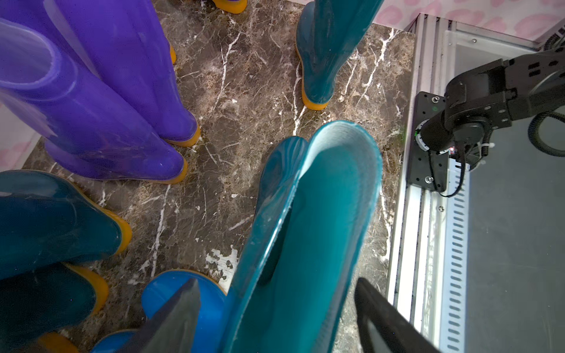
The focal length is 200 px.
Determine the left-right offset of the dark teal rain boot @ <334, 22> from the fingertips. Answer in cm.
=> Approximately 7.5 cm to the right.
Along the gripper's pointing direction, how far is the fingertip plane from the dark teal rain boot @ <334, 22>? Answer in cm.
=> 24.6 cm from the fingertips.
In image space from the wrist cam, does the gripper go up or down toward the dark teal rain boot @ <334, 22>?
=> I'd say up.
